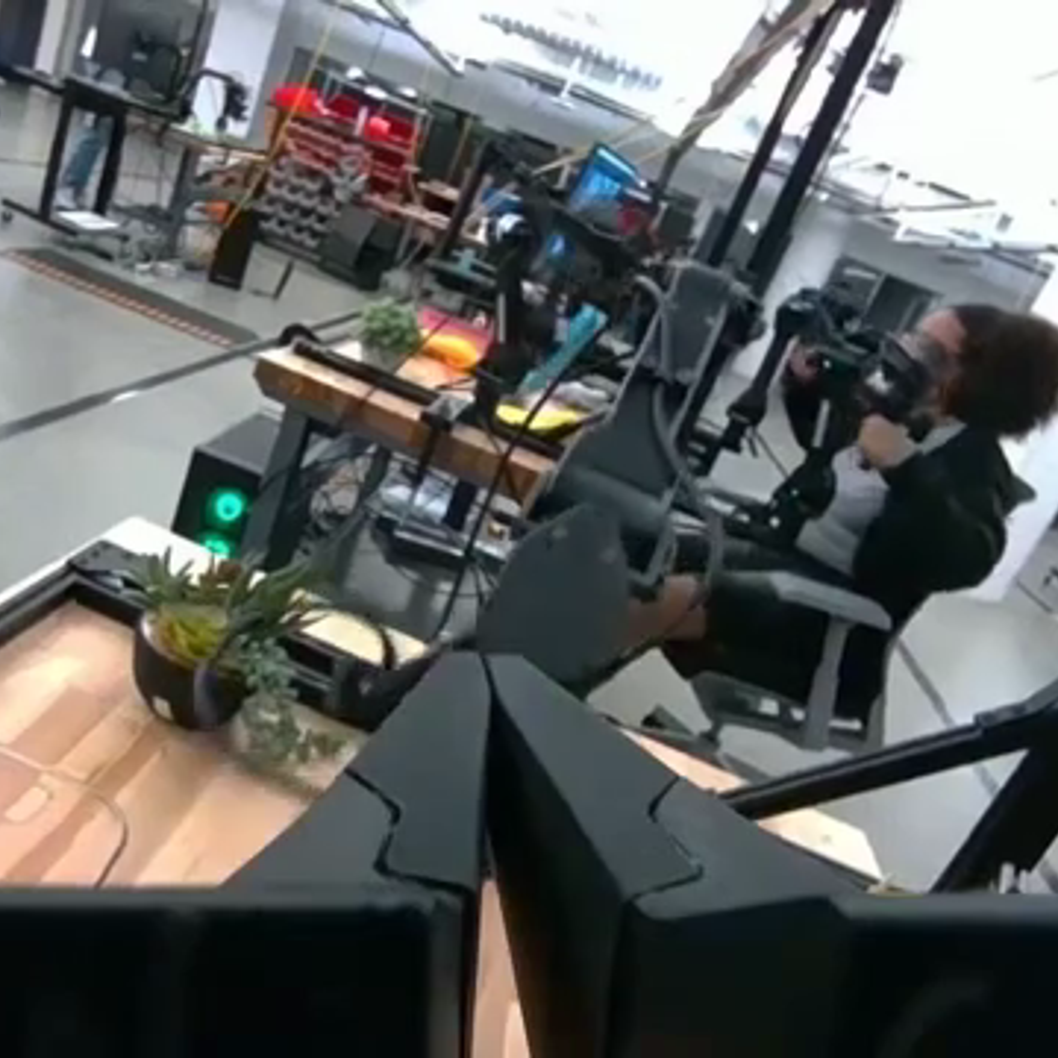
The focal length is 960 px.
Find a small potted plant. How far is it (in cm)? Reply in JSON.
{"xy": [218, 606], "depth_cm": 67.9}
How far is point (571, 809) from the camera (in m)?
0.070
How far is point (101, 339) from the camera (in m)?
4.368
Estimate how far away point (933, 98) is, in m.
4.427
